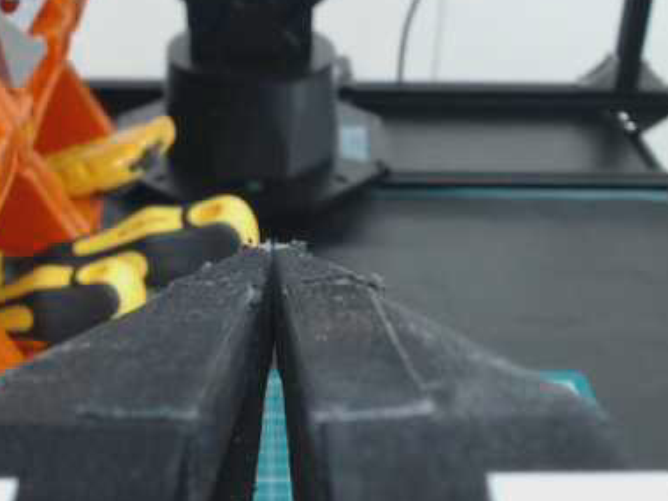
Question: How far is point <69, 324> to point <631, 241>? Measure in m. Round it.
Answer: 0.46 m

Question: From where this photo was taken, how far away is point <603, 252>? Measure in m. Round it.
Answer: 0.77 m

Question: Say the depth of point <631, 241>. Measure in m. Round it.
Answer: 0.78 m

Question: Who is nearer to the camera, point <586, 370> or point <39, 317>?
Answer: point <39, 317>

Question: How far away from the viewer does point <69, 324> sit? Measure in m. Round it.
Answer: 0.44 m

Question: depth from camera for point <631, 39>
Measure in m. Round it.
Answer: 1.18 m

Question: Work out how far point <619, 304> is from the camera's viewpoint. Measure in m. Round it.
Answer: 0.71 m

